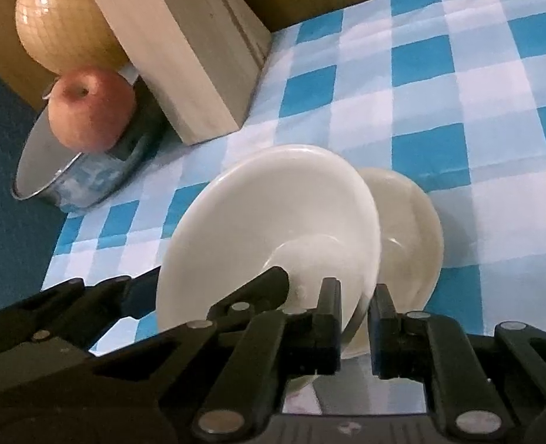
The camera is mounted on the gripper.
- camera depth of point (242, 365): 0.077 meters
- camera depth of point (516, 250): 0.222 meters
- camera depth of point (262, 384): 0.070 meters
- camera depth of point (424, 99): 0.315 meters
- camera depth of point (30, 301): 0.184 meters
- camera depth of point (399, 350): 0.094 meters
